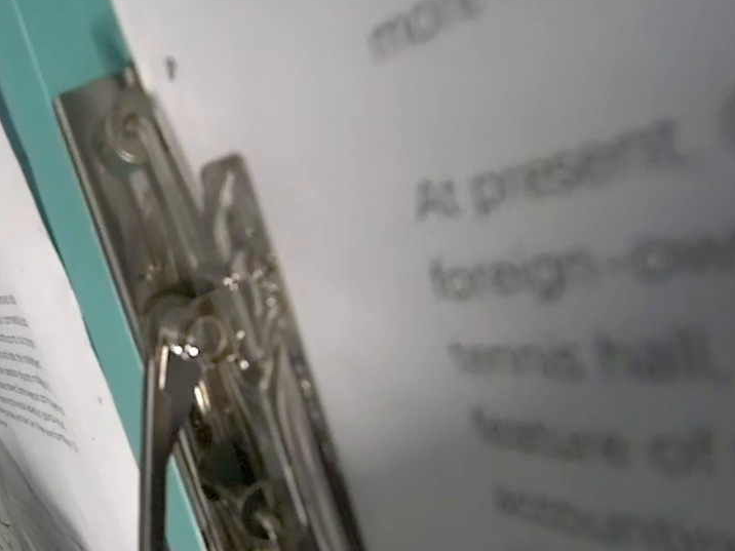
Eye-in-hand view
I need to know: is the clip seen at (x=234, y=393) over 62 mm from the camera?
Yep.
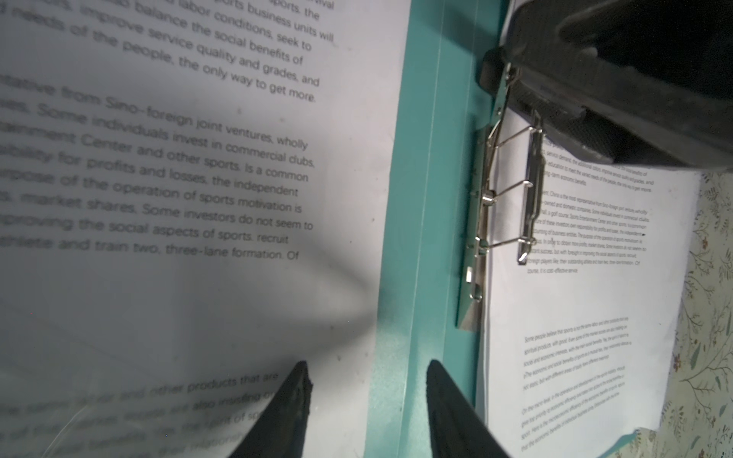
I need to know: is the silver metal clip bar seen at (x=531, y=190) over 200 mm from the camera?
Nope.
